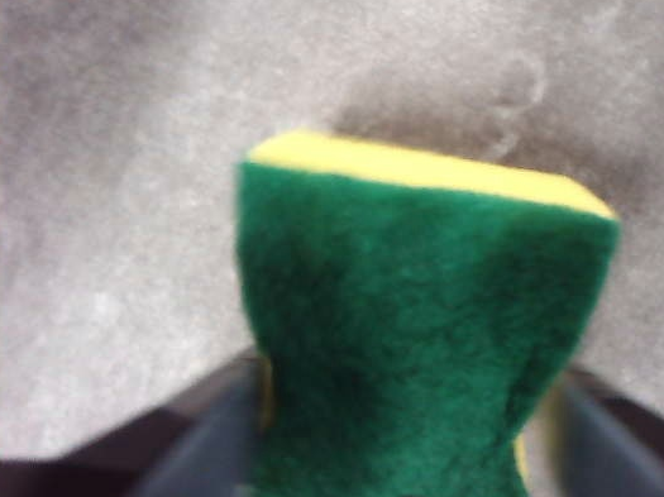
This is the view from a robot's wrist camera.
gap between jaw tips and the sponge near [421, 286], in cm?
3.5
